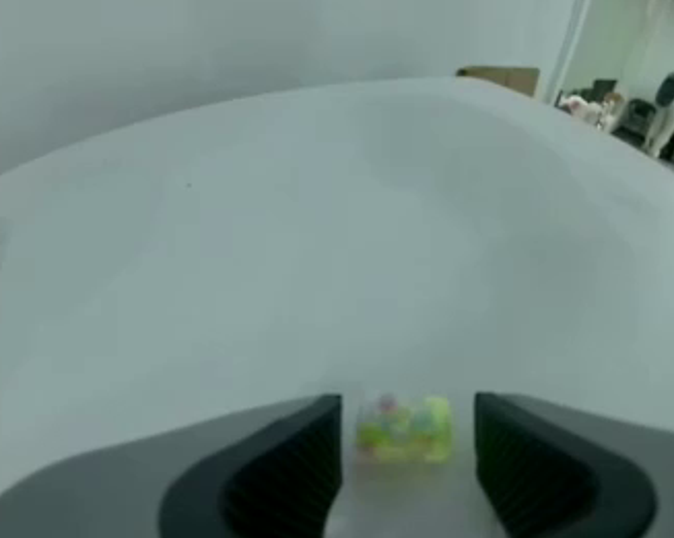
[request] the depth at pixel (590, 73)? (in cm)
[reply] 198 centimeters
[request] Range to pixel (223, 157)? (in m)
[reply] 0.26 meters
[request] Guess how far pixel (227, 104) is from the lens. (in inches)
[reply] 14 inches
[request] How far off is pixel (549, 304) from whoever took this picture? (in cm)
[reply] 15 centimeters
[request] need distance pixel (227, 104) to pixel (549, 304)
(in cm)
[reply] 40 centimeters
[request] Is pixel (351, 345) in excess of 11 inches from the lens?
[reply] no
